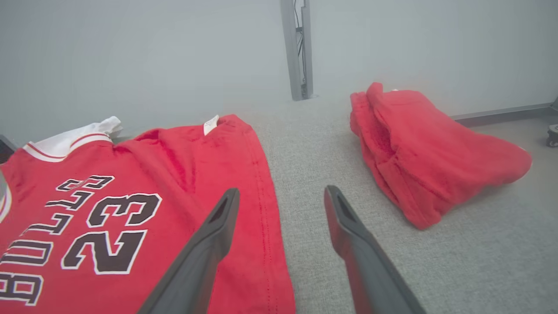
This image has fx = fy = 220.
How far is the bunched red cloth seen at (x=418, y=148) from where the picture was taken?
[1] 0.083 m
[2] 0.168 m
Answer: 2
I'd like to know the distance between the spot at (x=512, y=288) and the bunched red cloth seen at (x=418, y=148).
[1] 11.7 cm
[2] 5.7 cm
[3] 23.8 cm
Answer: 1
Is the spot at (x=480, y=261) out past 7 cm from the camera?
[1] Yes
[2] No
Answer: 1
